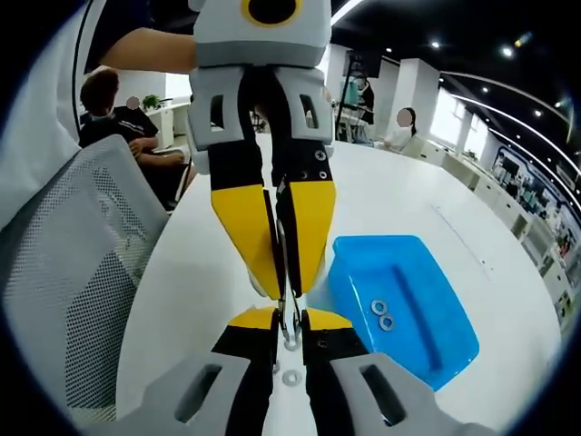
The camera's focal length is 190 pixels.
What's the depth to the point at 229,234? I'd say 72 mm.
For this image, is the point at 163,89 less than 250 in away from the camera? yes
